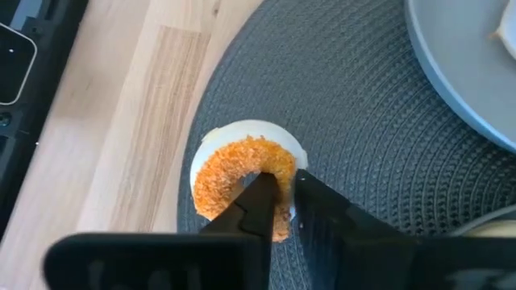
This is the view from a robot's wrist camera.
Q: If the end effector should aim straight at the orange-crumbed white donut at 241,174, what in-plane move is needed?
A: left 1.6 cm, then up 1.1 cm
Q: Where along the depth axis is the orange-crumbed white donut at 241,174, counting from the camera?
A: about 9.8 cm
